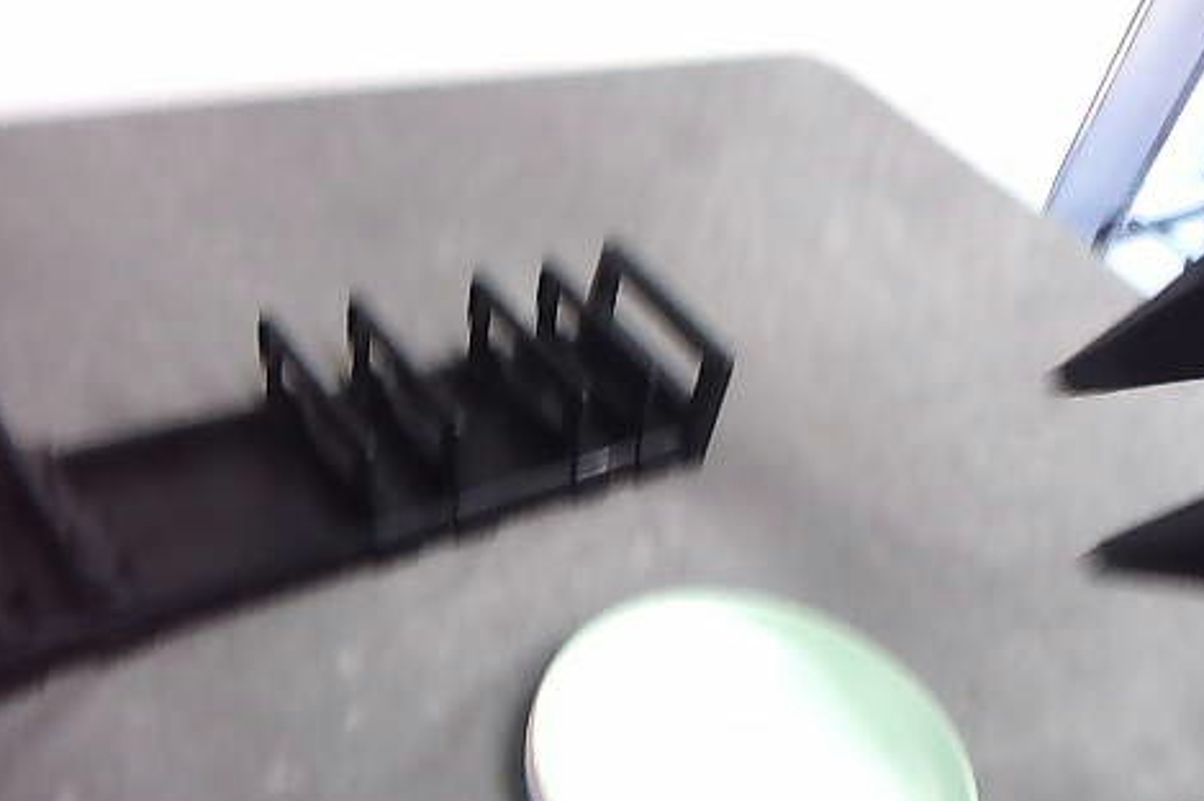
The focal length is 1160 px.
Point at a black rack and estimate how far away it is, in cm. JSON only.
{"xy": [55, 555], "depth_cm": 51.2}
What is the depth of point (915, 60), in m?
1.385
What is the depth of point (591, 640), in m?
0.552
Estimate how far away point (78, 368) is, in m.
0.616
